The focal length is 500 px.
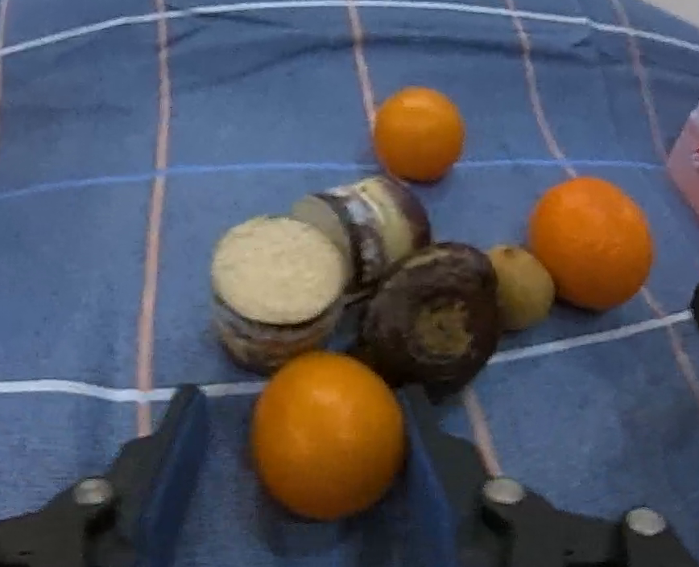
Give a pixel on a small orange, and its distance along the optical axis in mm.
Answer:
(327, 435), 98 mm

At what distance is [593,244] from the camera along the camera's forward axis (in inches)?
5.61

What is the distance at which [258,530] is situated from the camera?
0.347 feet

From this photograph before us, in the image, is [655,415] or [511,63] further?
[511,63]

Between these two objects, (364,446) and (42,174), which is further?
(42,174)

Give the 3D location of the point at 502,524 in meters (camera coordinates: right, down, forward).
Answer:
(0.027, 0.041, 0.074)

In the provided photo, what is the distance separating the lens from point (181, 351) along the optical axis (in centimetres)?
13.3

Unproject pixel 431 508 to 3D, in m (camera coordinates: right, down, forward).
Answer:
(0.016, 0.043, 0.086)

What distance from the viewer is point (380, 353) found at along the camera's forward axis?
0.412 feet

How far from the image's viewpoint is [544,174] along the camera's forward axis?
210 millimetres

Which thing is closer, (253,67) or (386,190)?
(386,190)

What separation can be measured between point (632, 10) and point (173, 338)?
32.9 centimetres

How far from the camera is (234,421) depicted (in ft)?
0.402

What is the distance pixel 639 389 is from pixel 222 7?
235 millimetres

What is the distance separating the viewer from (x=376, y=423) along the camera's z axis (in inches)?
3.97

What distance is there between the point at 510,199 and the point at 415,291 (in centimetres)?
9.4

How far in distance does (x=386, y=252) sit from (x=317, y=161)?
0.074 metres

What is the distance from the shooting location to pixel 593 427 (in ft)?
0.438
